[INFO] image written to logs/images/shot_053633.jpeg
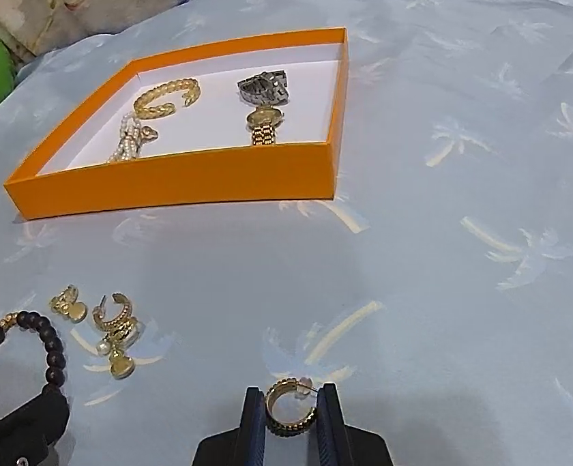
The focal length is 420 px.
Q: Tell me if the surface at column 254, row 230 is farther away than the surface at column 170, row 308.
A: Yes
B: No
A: A: Yes
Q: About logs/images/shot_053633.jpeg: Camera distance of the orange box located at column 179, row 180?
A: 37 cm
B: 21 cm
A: B: 21 cm
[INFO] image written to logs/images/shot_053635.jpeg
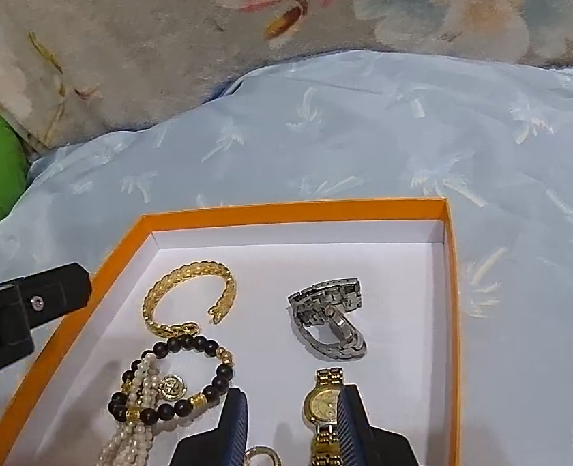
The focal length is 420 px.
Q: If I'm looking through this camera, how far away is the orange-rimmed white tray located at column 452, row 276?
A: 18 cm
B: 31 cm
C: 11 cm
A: A: 18 cm
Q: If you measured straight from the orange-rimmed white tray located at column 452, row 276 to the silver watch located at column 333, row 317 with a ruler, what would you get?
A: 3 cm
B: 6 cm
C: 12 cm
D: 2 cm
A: B: 6 cm
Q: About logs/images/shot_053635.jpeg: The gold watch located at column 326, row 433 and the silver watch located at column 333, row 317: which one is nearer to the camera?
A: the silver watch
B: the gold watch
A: B: the gold watch
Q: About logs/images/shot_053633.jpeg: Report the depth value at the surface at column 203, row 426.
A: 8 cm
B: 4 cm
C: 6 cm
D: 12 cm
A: D: 12 cm
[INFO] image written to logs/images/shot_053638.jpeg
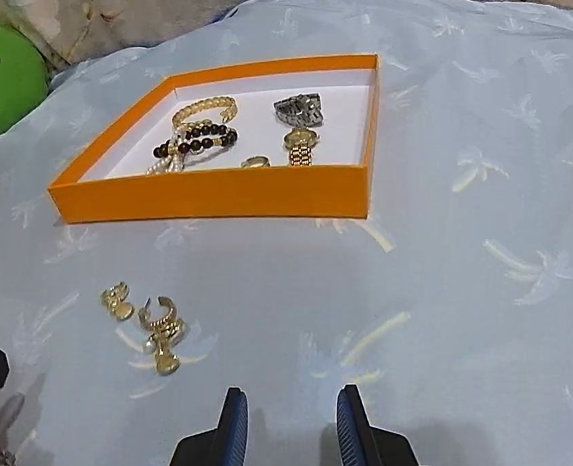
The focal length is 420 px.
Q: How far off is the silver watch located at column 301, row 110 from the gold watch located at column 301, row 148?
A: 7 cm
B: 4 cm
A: A: 7 cm
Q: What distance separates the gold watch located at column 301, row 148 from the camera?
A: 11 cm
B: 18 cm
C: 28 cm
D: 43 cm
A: C: 28 cm
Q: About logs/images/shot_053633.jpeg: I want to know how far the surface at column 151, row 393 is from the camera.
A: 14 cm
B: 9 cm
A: A: 14 cm
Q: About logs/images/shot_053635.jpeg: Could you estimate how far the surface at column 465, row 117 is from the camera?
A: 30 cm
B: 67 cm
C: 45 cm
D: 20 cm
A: A: 30 cm
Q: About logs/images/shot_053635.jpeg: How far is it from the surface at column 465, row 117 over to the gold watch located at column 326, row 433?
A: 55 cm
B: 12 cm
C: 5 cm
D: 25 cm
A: D: 25 cm
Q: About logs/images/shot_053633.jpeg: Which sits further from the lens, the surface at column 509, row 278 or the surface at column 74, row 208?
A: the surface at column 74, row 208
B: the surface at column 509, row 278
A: A: the surface at column 74, row 208
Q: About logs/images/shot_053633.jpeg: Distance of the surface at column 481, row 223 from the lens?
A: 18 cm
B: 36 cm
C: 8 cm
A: A: 18 cm
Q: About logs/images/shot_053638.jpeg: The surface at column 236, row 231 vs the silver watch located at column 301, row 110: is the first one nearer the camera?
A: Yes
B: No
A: A: Yes
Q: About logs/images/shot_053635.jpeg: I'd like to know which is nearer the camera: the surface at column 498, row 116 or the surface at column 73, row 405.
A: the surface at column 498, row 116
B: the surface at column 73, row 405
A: B: the surface at column 73, row 405
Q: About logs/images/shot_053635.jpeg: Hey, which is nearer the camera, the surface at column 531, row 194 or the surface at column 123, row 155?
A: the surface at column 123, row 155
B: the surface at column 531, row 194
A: B: the surface at column 531, row 194
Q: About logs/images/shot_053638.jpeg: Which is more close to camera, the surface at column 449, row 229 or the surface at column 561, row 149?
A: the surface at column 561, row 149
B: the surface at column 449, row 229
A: B: the surface at column 449, row 229
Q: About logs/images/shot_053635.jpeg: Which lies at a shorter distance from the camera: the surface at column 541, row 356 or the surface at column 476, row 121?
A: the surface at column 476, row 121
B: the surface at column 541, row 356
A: B: the surface at column 541, row 356
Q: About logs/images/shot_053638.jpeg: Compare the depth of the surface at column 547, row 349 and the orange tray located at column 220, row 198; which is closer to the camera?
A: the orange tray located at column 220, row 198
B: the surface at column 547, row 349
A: B: the surface at column 547, row 349
